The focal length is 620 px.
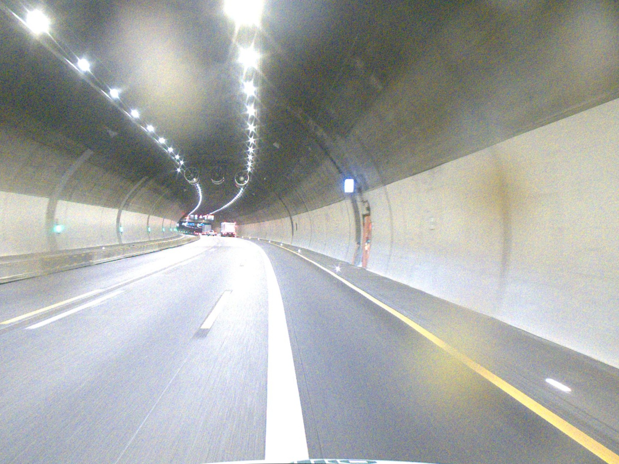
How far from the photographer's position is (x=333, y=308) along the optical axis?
13.1 meters

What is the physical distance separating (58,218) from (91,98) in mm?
12371

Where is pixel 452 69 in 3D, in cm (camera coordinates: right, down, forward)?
(255, -277, 1125)

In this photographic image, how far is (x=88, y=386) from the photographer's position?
240 inches

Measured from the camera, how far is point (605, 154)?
25.8 ft

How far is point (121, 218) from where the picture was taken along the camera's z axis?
57450mm

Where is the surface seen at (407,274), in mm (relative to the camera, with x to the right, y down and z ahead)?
(2888, 1206, 18527)

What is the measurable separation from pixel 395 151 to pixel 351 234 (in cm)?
1336

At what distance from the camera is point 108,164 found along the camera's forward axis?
139ft

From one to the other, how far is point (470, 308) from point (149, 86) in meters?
21.4

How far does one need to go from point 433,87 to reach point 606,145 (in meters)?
5.18

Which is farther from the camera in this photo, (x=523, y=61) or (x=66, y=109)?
(x=66, y=109)

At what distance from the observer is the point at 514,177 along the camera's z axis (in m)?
10.8

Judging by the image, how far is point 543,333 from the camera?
936 centimetres

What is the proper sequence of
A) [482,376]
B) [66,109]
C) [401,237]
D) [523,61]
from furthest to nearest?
[66,109] → [401,237] → [523,61] → [482,376]

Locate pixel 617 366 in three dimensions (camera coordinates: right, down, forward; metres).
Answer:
(3.57, 1.49, 7.35)

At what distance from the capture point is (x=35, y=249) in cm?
3359

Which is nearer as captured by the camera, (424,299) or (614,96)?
(614,96)

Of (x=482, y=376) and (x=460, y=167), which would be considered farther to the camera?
(x=460, y=167)

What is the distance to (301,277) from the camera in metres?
21.7

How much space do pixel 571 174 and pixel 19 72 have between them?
19.8 meters

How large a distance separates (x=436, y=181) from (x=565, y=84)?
23.8ft

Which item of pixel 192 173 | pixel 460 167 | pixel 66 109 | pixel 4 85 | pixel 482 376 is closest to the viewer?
pixel 482 376
